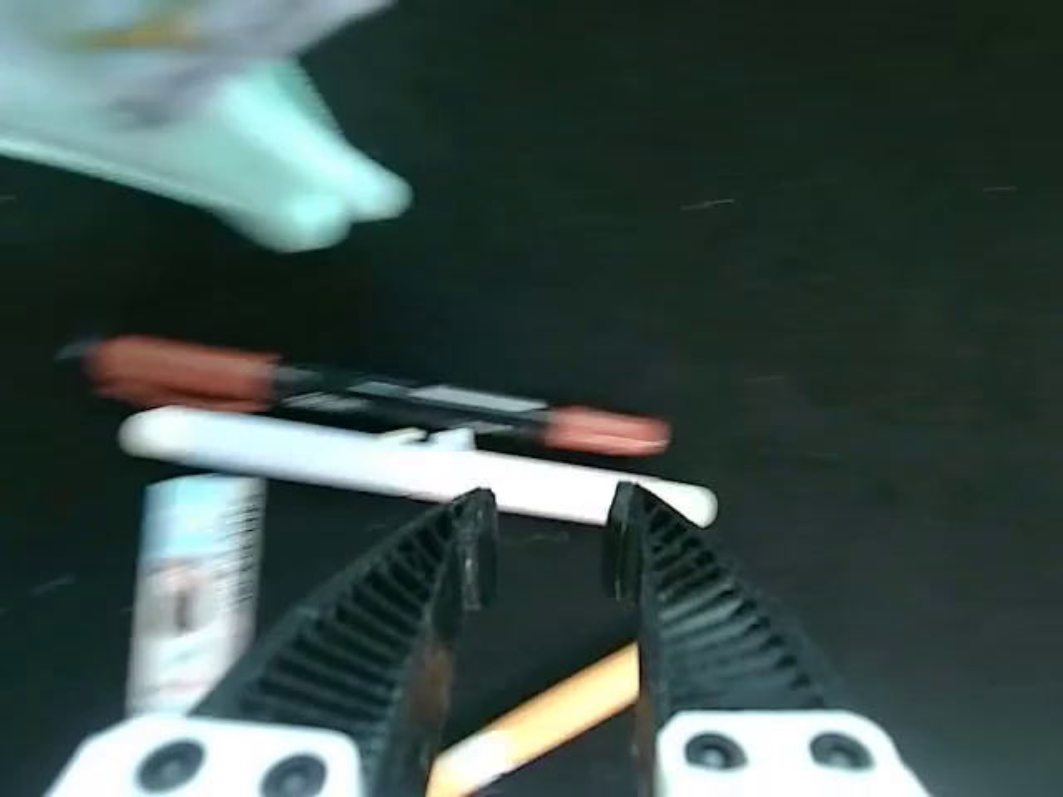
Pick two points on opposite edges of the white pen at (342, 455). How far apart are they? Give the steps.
Actual size ≈ 15.9 cm
Edges: (123, 424), (716, 509)
Size in the image = √((716 − 123)² + (509 − 424)²) = 599 px
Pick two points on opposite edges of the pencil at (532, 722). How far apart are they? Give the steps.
Actual size ≈ 1.3 cm
Edges: (522, 704), (549, 751)
Size in the image = √((549 − 522)² + (751 − 704)²) = 54 px
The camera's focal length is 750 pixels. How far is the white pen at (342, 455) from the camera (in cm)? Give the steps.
Depth = focal length × actual size ÷ size in the image = 750 × 15.9 ÷ 599 = 19.9 cm
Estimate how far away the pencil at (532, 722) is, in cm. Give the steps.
Depth = focal length × actual size ÷ size in the image = 750 × 1.3 ÷ 54 = 18.1 cm
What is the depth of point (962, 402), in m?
0.214
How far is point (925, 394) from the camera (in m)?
0.213
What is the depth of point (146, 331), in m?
0.200
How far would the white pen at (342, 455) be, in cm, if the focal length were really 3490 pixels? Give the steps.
Depth = focal length × actual size ÷ size in the image = 3490 × 15.9 ÷ 599 = 92.6 cm
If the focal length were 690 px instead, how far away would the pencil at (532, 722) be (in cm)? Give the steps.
Depth = focal length × actual size ÷ size in the image = 690 × 1.3 ÷ 54 = 16.6 cm
